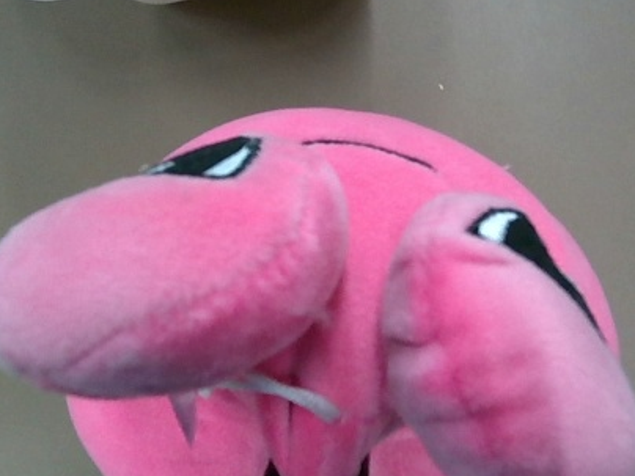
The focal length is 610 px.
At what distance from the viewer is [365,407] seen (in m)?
0.136

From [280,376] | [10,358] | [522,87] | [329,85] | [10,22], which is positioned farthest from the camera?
[10,22]

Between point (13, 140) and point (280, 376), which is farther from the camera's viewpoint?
point (13, 140)

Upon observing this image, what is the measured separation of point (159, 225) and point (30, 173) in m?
0.428

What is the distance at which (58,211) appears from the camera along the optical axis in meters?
0.122

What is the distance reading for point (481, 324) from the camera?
115 millimetres

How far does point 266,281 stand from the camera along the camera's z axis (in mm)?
118

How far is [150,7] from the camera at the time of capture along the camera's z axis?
451 mm

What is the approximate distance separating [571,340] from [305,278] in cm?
5.3

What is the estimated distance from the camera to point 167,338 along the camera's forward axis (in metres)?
0.109

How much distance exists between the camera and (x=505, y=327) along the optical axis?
0.114 meters

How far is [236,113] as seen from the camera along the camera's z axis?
0.451 meters

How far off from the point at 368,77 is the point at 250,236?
33.2 centimetres

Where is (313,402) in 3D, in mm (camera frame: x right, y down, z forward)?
(-1, 36, 135)

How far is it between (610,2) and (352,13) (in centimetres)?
17.3

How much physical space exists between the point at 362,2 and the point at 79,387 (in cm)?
37.0

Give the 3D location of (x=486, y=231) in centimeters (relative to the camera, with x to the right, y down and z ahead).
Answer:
(3.5, -0.1, 12.3)

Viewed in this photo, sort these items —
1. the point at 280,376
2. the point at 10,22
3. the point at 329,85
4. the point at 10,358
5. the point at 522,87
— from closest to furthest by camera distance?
the point at 10,358 < the point at 280,376 < the point at 522,87 < the point at 329,85 < the point at 10,22

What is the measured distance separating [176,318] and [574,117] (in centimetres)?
36.8

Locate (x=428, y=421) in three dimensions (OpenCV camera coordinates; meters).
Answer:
(0.022, 0.036, 0.119)

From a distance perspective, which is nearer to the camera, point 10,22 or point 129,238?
point 129,238

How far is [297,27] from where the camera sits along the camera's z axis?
43.1 cm

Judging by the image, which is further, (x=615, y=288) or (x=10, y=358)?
(x=615, y=288)
